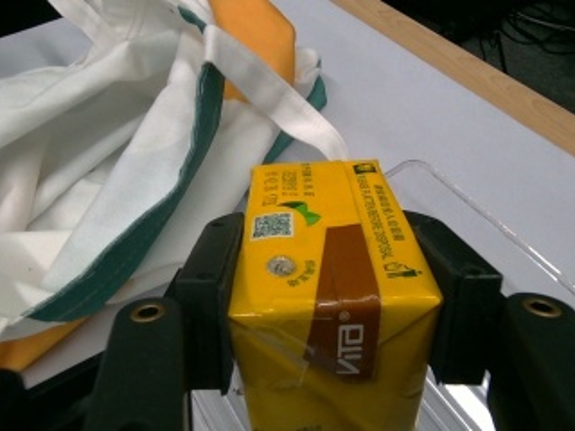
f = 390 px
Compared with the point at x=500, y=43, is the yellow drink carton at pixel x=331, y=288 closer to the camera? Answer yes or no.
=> yes
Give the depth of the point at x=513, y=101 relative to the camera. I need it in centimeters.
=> 38.3 cm
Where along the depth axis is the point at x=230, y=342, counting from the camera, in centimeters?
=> 7.6 cm
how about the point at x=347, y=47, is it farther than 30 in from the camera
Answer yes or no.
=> no
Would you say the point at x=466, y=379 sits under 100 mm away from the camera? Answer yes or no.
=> yes
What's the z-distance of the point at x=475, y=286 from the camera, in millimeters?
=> 69 mm
